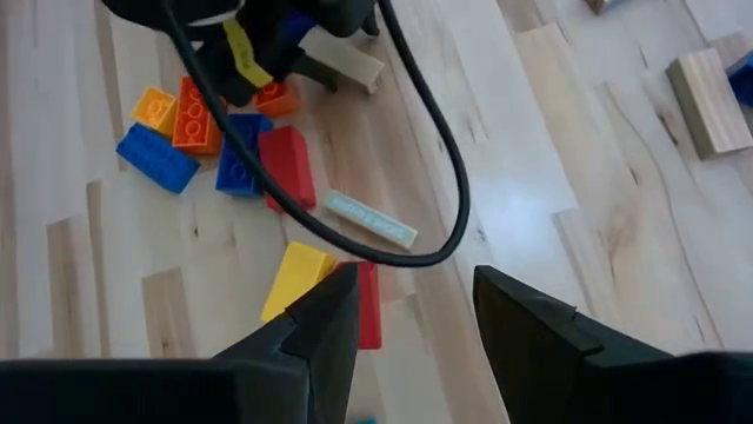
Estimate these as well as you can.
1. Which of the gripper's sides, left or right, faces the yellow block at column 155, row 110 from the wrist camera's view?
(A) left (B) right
A
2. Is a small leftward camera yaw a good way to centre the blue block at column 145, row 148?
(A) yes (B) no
A
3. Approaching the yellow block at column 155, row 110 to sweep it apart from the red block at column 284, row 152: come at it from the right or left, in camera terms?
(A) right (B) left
A
